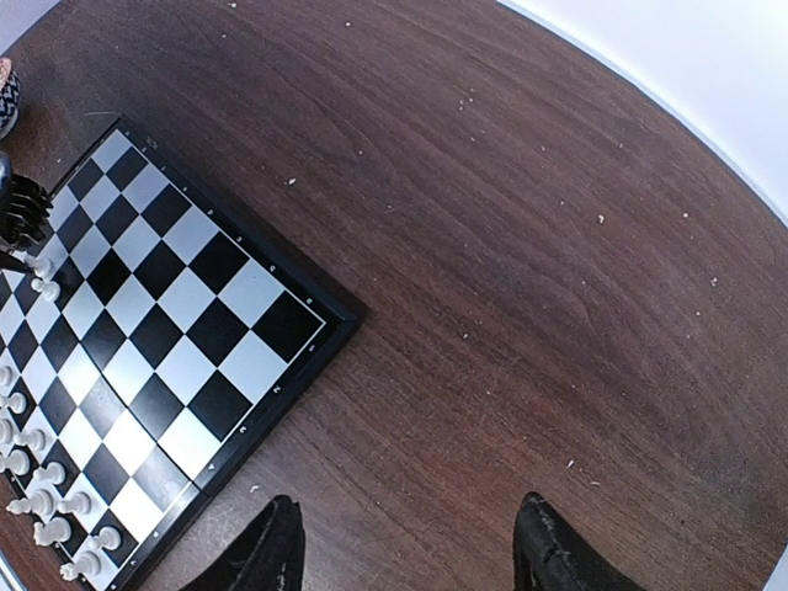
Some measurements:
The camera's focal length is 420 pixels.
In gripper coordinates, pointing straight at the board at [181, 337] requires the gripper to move down.
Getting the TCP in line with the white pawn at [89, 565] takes 208 mm to the left and 152 mm down.
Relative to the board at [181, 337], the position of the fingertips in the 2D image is lower.
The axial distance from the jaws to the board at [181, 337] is 140 mm.
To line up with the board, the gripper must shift left.
